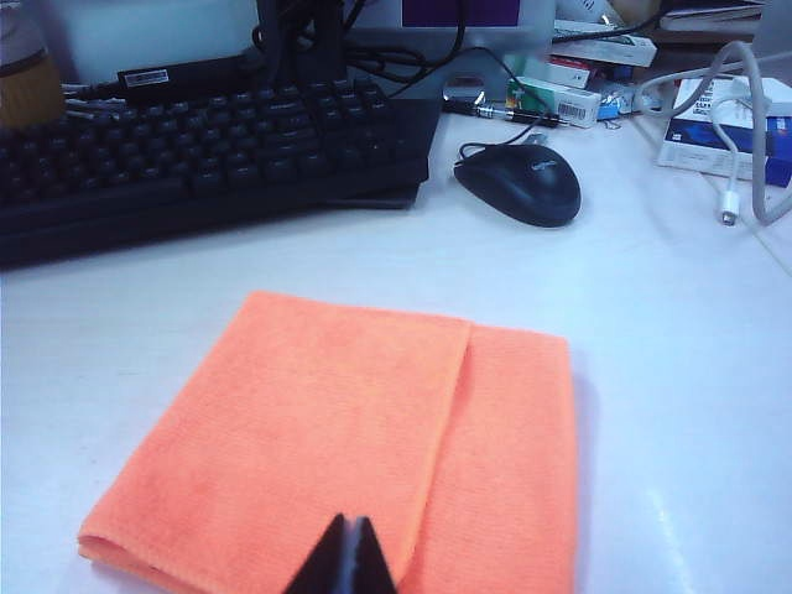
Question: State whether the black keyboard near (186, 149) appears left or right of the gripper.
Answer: left

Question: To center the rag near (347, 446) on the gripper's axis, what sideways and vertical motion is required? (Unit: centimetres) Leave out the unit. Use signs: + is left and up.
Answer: +1.7, -8.8

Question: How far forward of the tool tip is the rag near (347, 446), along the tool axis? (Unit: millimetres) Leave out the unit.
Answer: 111

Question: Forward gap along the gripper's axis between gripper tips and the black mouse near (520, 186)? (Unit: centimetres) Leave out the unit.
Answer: 31.9

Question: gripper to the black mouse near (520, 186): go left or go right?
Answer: right

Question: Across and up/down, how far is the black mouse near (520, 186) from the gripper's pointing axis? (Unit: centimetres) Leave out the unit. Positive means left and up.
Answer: -8.6, -4.3

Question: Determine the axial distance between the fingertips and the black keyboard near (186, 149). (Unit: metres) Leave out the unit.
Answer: 0.342

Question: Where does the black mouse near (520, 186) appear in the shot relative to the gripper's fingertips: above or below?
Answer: above

